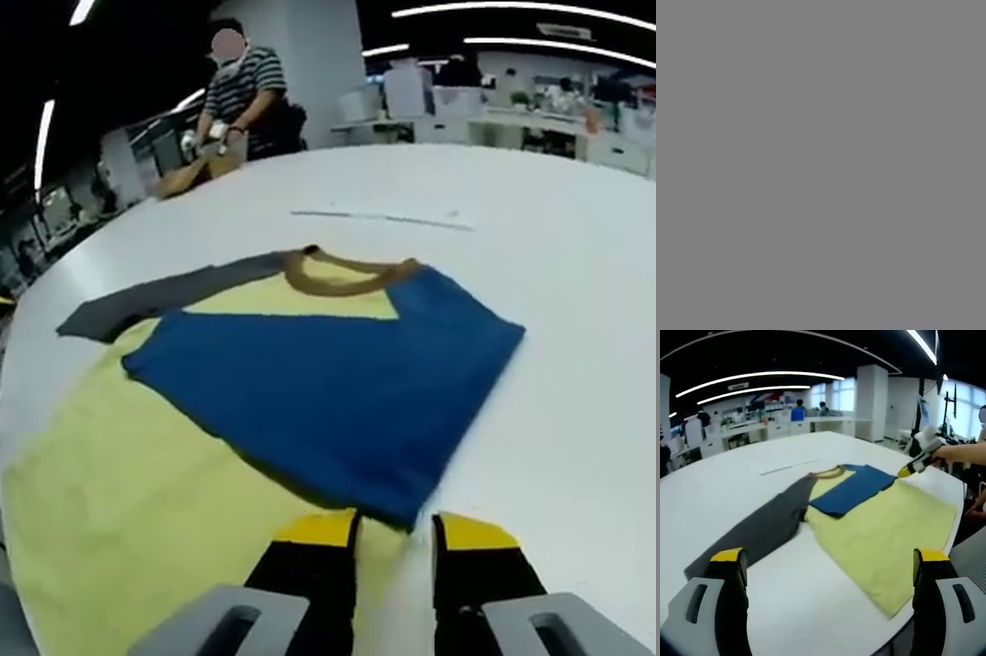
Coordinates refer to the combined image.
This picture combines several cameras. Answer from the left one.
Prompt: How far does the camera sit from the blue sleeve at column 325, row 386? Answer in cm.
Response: The range from the camera to the blue sleeve at column 325, row 386 is 19.5 centimetres.

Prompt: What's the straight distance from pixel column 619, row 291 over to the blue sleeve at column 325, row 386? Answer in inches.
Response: Pixel column 619, row 291 and the blue sleeve at column 325, row 386 are 10.0 inches apart.

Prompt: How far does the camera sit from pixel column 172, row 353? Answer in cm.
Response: Along the camera's viewing axis, pixel column 172, row 353 is 26.7 centimetres out.

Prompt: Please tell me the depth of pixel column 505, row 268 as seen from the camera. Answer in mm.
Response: Pixel column 505, row 268 lies at roughly 263 millimetres from the camera.

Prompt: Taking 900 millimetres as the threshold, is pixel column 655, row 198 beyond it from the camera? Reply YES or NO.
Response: NO

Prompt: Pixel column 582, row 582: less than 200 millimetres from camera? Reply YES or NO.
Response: YES

